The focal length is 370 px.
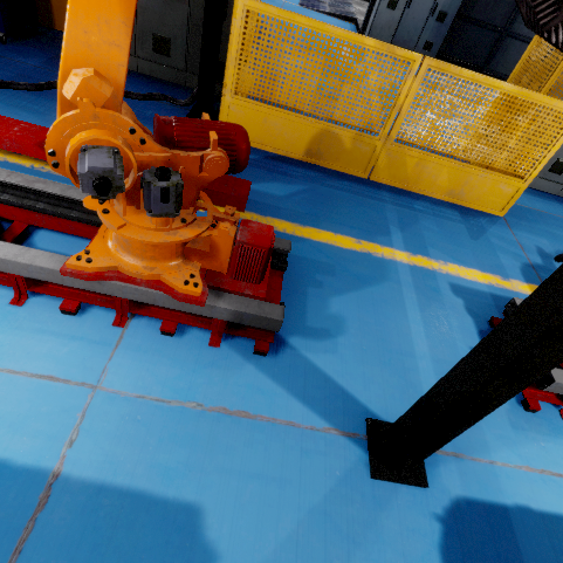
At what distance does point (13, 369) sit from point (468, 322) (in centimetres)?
351

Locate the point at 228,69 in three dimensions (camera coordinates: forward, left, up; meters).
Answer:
(4.16, 0.59, 2.38)

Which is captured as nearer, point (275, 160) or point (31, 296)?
point (31, 296)

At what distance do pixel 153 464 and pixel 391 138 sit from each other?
419cm

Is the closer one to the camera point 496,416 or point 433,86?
point 496,416

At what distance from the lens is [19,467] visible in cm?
189

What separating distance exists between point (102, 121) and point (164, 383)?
151cm

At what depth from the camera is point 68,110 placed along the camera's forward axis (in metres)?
1.85

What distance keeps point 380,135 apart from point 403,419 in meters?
3.51

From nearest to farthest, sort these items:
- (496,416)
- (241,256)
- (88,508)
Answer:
(88,508)
(241,256)
(496,416)

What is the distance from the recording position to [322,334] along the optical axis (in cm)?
293

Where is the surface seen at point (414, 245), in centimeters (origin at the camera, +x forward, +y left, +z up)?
(410, -148, 40)

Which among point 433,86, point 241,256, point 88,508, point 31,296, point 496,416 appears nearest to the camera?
point 88,508

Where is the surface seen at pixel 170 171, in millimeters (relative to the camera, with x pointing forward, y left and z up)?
(1976, 586, 583)

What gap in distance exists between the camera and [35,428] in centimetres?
202

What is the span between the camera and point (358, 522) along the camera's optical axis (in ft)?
6.82

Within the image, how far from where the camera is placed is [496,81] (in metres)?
3.96

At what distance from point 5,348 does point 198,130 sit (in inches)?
67.8

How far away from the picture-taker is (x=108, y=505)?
6.13ft

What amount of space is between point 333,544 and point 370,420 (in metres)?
0.76

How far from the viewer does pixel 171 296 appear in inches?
91.3

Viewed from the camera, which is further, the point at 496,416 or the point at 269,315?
the point at 496,416

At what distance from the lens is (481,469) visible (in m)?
2.47
